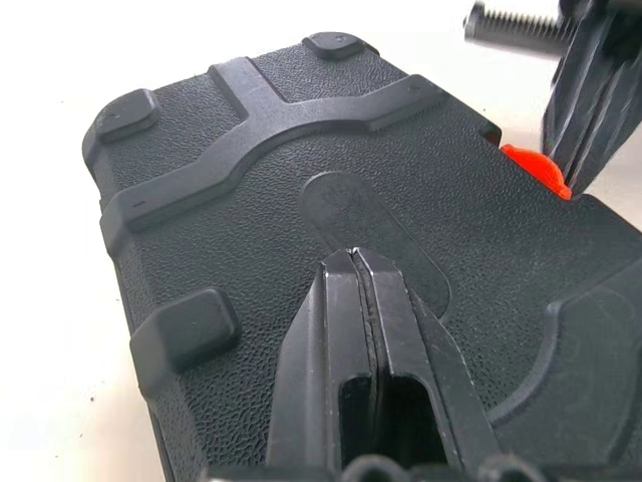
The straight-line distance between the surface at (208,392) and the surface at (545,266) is four inches.
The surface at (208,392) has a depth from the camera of four inches.
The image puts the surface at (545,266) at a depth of four inches.
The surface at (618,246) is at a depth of four inches.
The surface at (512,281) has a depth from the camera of four inches.
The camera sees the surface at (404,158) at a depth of five inches.
